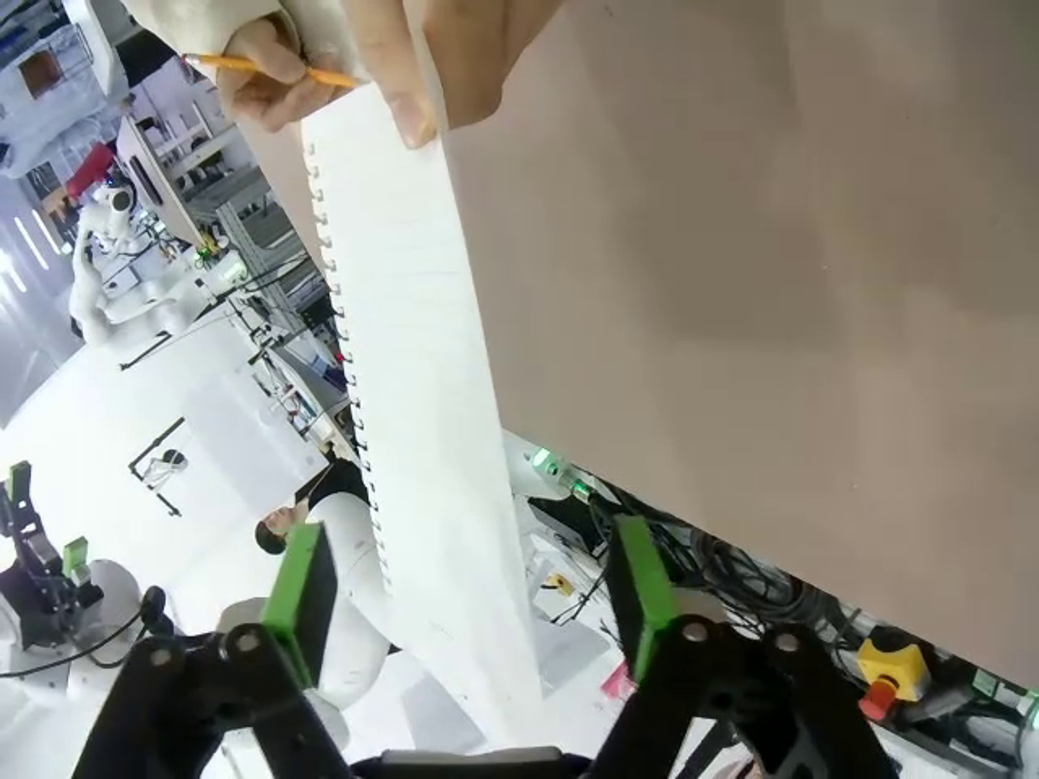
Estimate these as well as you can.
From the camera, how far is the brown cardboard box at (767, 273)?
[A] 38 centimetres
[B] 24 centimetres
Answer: [B]
